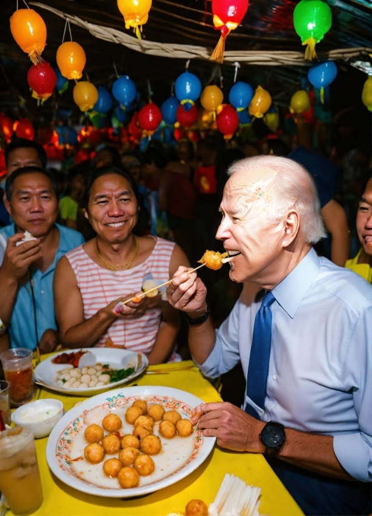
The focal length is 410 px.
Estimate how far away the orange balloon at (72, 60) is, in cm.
298.6
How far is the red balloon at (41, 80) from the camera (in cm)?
312.5
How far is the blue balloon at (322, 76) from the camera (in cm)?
354.7
